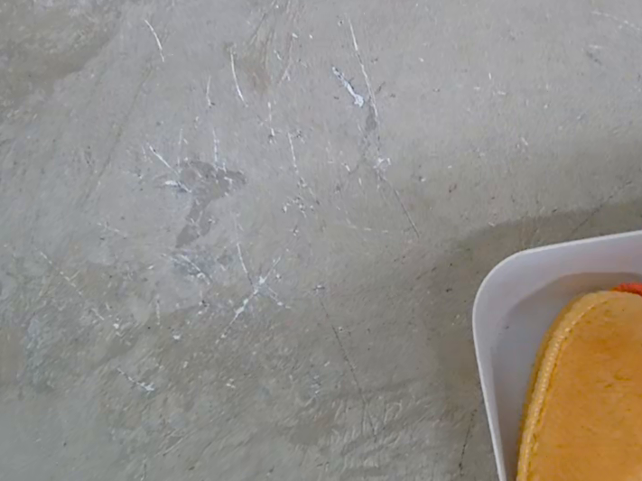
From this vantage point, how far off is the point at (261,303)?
Roughly 282 millimeters
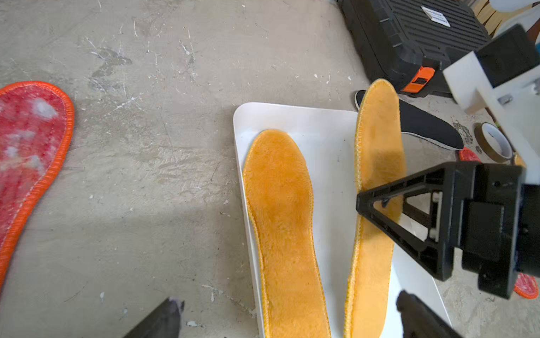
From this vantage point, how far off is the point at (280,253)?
Roughly 221 millimeters
